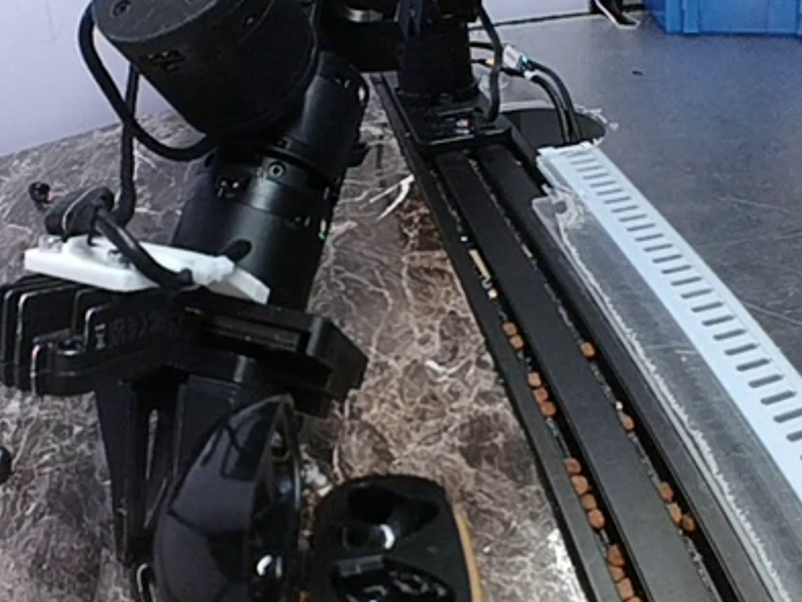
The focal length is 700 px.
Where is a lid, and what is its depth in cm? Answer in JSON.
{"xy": [227, 529], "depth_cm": 8.3}
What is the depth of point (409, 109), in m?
0.54
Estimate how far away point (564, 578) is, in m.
0.22
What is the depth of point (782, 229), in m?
0.35
